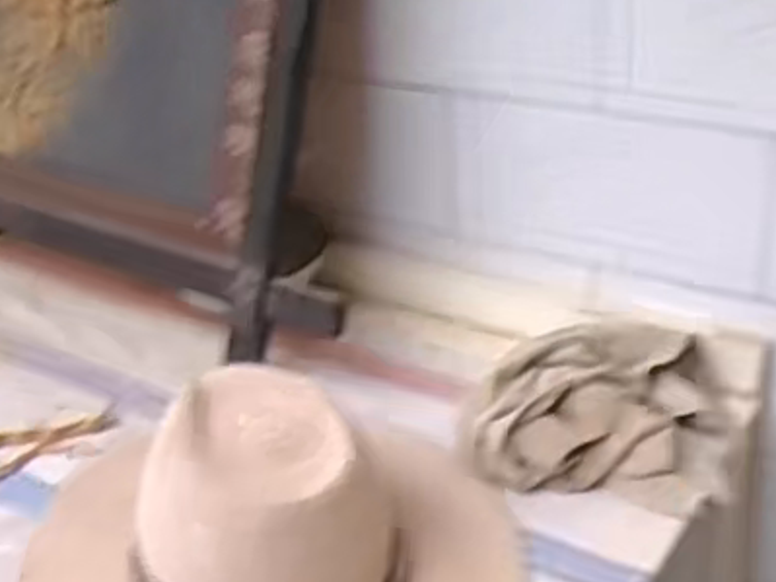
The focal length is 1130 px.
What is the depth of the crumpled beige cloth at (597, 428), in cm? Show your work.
Edges: (460, 429), (734, 431)
Physical size ≈ 21.0 cm
Apparent size = √((734 − 460)² + (431 − 429)²) = 274 px
Depth = focal length × physical size ÷ apparent size = 1130 × 21.0 ÷ 274 = 86.6 cm
